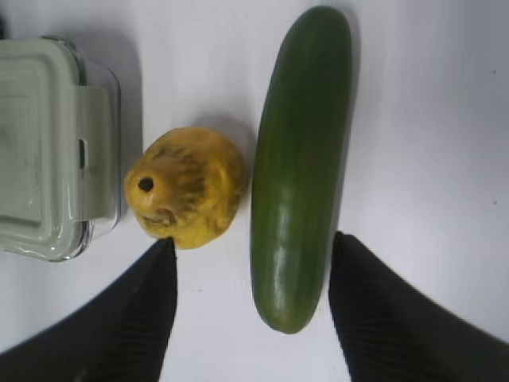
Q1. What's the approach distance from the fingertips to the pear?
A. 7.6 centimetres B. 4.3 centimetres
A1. A.

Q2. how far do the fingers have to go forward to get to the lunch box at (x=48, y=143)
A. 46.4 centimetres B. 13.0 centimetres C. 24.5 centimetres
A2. B.

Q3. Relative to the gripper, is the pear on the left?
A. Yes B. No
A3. A.

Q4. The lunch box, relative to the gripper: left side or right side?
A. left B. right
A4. A.

